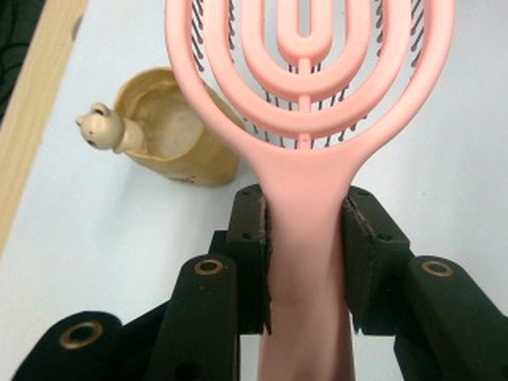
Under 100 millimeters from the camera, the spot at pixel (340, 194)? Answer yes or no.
yes
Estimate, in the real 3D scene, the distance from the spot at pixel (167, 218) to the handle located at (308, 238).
241 millimeters
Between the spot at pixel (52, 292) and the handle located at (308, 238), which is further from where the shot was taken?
the spot at pixel (52, 292)
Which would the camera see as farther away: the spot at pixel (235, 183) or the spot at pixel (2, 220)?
the spot at pixel (2, 220)
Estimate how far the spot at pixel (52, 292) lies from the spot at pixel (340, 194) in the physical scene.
334 millimeters
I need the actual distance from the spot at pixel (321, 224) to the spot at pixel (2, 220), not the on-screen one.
420 millimeters
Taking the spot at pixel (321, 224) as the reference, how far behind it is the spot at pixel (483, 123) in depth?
158 millimeters
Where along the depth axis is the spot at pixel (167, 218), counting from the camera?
303 millimeters
